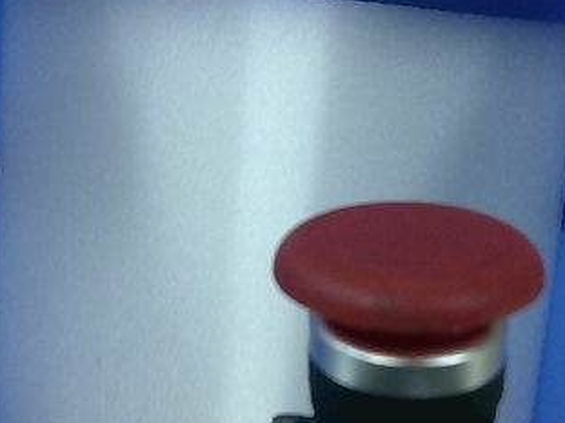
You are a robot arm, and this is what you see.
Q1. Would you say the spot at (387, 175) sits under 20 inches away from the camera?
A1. yep

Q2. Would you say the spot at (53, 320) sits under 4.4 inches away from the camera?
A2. nope

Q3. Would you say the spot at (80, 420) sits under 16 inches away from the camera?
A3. yep

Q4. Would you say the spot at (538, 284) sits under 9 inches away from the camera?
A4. yep

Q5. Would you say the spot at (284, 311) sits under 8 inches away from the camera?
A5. nope

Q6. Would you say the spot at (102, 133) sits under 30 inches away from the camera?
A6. yep

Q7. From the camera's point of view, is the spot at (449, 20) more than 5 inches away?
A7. yep

